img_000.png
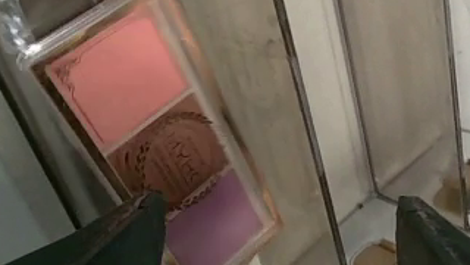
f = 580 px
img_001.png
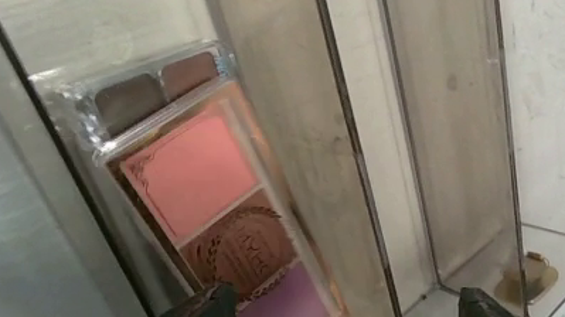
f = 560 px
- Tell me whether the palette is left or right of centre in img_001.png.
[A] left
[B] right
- [A]
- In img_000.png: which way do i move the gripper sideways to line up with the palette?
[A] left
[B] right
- [A]
